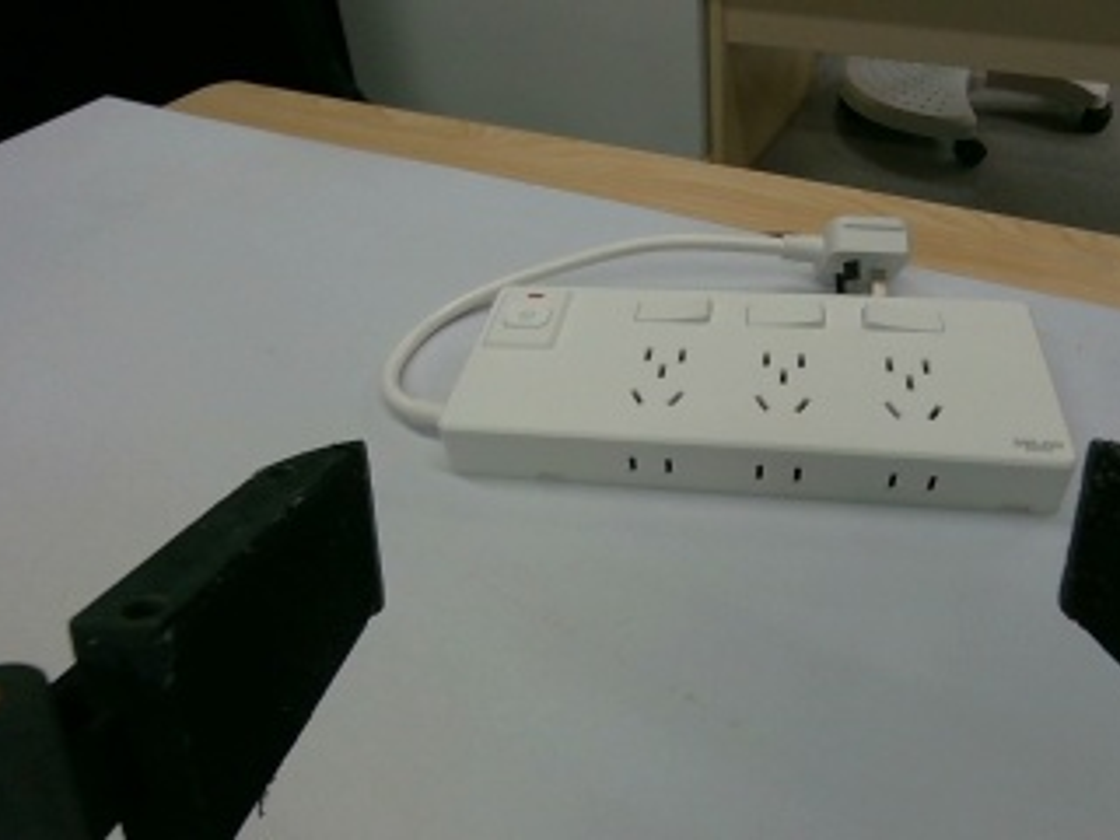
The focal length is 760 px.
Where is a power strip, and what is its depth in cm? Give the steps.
Pixel: (778, 393)
Edge pixels: (462, 377), (1060, 408)
Size in pixels = √((1060 − 462)² + (408 − 377)²) = 599 px
Physical size ≈ 21.0 cm
Depth = focal length × physical size / size in pixels = 760 × 21.0 / 599 = 26.6 cm
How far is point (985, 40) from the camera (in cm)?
127.3
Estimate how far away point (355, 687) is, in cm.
22.5
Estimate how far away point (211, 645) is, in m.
0.06
